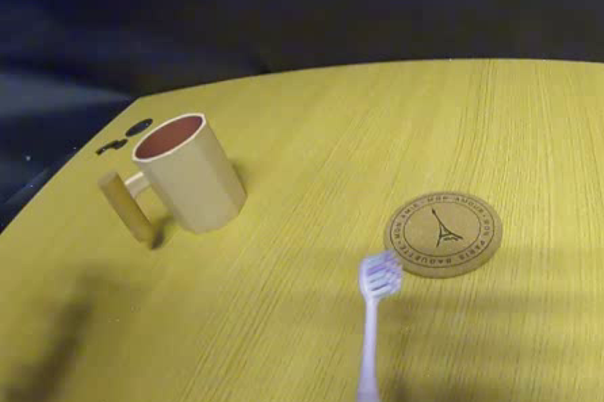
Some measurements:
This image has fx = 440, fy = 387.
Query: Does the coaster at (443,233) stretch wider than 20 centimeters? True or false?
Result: false
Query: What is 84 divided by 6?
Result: 14
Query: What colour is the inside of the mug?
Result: Reddish brown
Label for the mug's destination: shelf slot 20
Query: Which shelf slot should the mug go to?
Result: The mug should go to shelf slot 20.
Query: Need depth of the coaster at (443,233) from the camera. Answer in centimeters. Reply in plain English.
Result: Estimated at 34.3 centimeters.
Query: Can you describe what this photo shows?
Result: A mug stands on a yellowish wood-grain table, with a round coaster printed with an Eiffel Tower design off to the right. The head of a pale toothbrush reaches in from the bottom edge, and the background is dark.
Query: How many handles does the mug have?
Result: One handle
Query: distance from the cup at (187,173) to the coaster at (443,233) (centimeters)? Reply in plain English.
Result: It comes to 22.6 centimeters.
